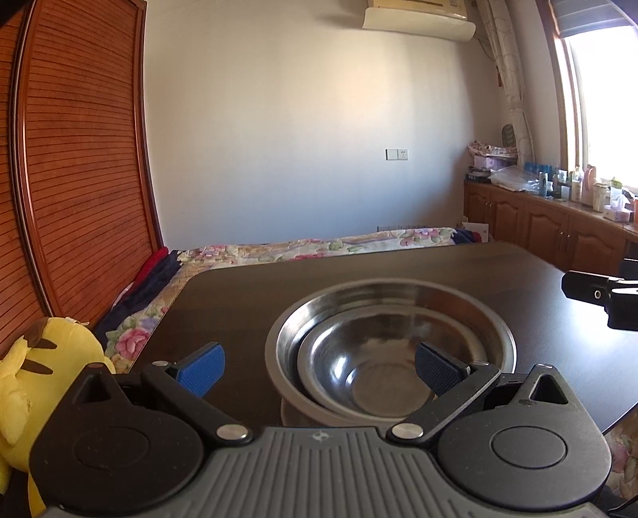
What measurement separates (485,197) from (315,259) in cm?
184.3

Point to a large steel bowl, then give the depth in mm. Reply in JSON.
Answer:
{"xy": [491, 319], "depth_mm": 183}

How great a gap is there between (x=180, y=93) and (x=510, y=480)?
2.405 metres

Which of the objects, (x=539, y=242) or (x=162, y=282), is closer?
(x=162, y=282)

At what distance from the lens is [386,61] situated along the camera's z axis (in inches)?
67.79

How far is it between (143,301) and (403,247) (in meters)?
1.106

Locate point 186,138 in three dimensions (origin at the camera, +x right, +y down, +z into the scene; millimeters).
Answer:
(-995, -1003, 1825)

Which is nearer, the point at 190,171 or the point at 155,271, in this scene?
the point at 155,271

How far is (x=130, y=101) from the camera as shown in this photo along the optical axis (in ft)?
2.893

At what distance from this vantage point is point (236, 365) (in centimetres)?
28.0

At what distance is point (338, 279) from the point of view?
44.7cm

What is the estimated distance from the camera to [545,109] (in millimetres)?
1343

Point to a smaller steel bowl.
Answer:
(327, 351)

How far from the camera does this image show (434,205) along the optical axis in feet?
7.122

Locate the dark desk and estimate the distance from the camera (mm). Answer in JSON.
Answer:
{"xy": [239, 303], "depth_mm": 402}

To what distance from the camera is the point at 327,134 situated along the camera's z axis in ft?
6.309

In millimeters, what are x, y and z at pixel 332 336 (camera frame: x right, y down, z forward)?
(6, 45, 221)

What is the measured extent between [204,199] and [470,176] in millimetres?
2017

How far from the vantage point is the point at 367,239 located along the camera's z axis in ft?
4.724

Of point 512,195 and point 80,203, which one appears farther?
point 512,195
